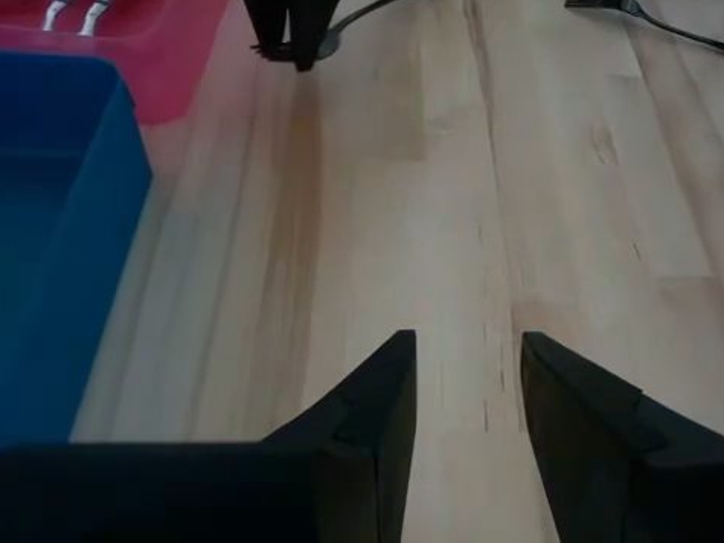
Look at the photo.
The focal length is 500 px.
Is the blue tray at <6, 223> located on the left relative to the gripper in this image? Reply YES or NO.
YES.

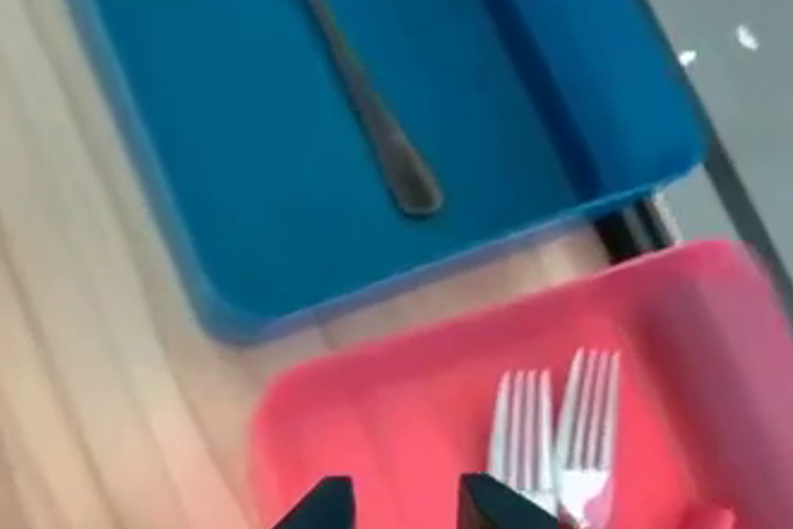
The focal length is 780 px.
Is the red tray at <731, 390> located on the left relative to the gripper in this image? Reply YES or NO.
NO.

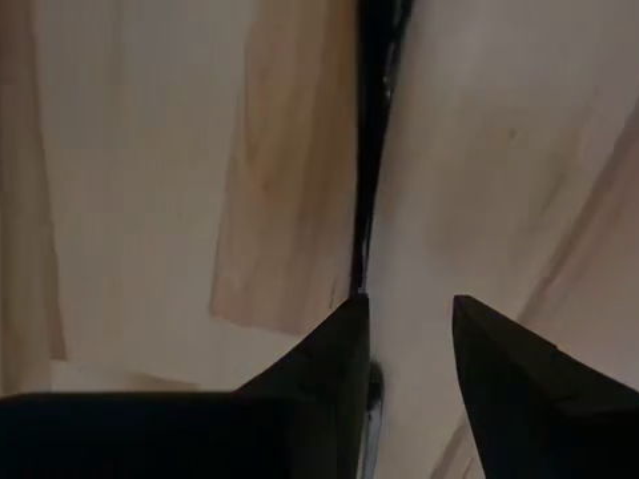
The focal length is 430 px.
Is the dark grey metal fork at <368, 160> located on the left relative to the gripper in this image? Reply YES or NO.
YES.

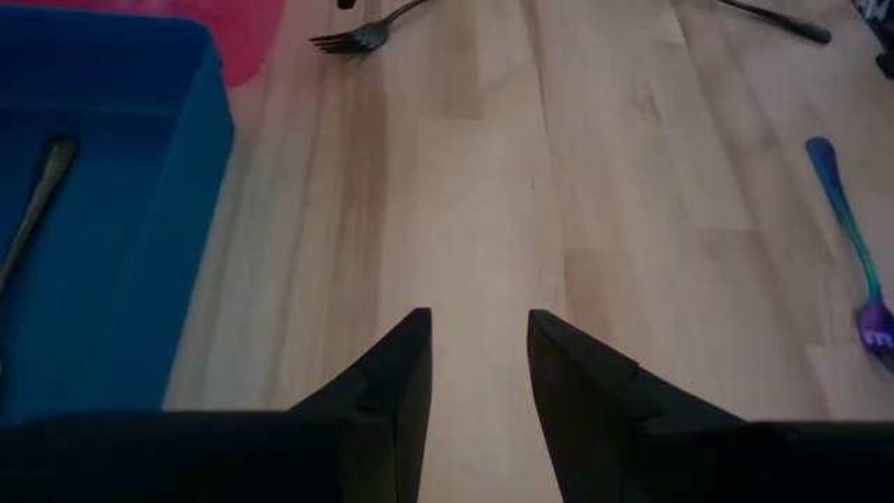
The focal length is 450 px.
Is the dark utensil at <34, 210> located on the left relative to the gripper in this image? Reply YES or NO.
YES.

